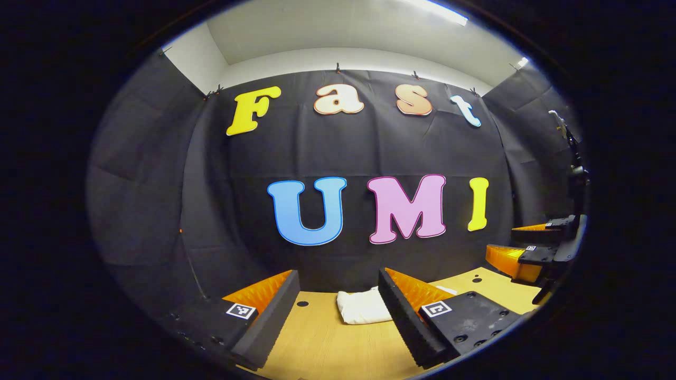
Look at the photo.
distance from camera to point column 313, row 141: 70.6 cm
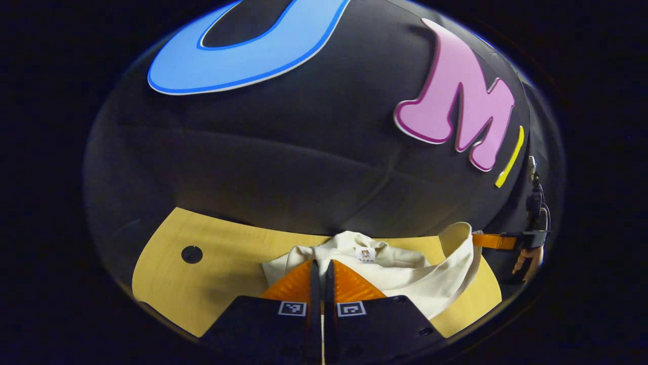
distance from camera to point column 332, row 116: 19.4 cm
